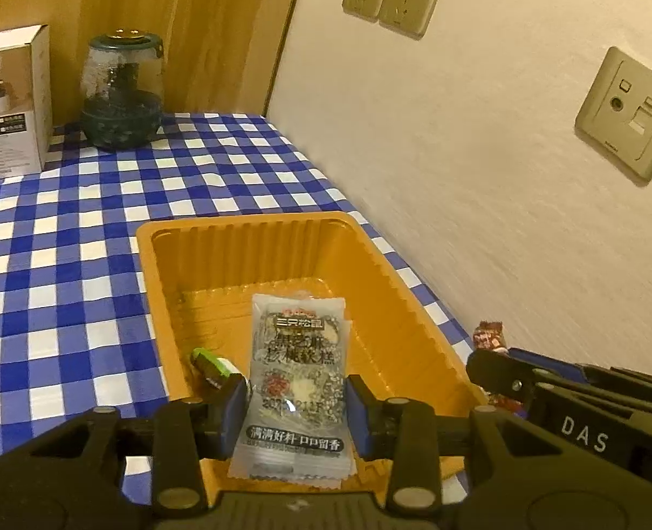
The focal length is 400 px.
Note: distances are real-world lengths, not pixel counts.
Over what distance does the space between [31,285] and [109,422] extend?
31.9cm

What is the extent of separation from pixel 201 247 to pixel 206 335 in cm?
7.7

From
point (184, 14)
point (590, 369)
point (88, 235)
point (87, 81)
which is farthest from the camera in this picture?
point (184, 14)

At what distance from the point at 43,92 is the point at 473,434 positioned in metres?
0.595

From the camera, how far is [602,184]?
28.1 centimetres

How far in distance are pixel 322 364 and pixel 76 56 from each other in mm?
601

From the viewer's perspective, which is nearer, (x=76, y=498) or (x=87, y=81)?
(x=76, y=498)

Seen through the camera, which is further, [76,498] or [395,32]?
[395,32]

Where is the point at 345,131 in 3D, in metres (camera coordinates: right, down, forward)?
(0.030, -0.190, 0.555)

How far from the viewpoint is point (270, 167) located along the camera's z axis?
1.893 feet

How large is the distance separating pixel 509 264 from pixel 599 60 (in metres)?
0.220

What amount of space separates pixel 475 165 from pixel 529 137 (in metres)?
0.072

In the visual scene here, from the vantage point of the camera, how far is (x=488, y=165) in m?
0.378

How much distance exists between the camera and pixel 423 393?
1.027ft

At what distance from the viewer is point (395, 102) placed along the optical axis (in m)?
0.469

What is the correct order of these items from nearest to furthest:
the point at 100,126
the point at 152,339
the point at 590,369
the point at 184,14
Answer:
1. the point at 590,369
2. the point at 152,339
3. the point at 100,126
4. the point at 184,14

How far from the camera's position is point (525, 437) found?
79 mm

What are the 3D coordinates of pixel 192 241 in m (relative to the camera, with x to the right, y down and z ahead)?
(-0.116, -0.021, 0.336)

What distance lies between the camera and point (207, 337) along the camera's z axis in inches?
12.88

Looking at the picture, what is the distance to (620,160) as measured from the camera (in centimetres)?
26.1

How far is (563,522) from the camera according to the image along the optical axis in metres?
0.046

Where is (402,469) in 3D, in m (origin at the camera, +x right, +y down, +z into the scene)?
(0.015, 0.038, 0.068)

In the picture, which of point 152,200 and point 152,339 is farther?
point 152,200
